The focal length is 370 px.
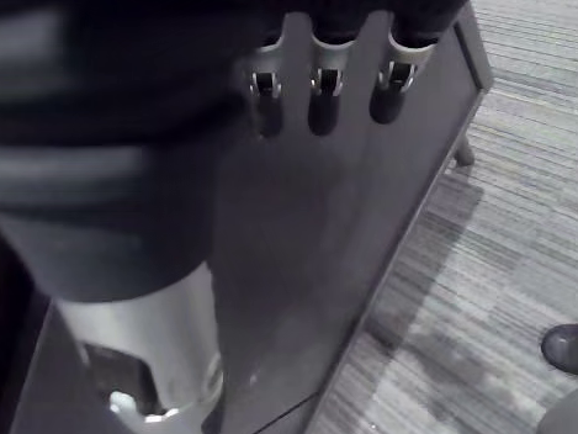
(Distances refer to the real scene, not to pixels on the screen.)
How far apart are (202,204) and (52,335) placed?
11.8cm

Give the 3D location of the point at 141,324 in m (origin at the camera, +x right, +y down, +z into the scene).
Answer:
(-0.024, 0.018, 0.061)

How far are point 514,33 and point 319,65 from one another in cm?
64.9

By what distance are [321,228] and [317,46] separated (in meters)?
0.162

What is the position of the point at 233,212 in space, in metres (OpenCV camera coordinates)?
(-0.029, -0.002, 0.191)

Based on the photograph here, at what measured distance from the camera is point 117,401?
6.6 cm

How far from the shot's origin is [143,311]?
6.0cm

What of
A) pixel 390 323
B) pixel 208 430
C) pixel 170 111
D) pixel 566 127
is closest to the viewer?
pixel 170 111

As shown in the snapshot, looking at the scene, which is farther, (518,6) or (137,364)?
(518,6)

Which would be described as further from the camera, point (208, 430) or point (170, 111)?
point (208, 430)

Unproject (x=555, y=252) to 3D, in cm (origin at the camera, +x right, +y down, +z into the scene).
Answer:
(38.8, 5.1, 54.3)

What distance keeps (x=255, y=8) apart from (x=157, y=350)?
0.058 m

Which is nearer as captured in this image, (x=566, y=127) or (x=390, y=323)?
(x=566, y=127)

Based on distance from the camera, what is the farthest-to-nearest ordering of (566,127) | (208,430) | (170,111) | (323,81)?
(566,127)
(323,81)
(208,430)
(170,111)

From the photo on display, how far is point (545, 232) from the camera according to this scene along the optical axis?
551mm

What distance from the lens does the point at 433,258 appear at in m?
0.638

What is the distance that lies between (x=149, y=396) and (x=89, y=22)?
0.195ft

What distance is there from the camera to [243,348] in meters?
0.260

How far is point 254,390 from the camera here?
1.002 feet

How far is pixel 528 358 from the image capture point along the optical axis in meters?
0.548

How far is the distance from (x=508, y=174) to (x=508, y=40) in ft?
0.750

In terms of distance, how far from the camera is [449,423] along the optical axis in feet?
1.957

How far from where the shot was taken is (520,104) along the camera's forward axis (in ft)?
1.952
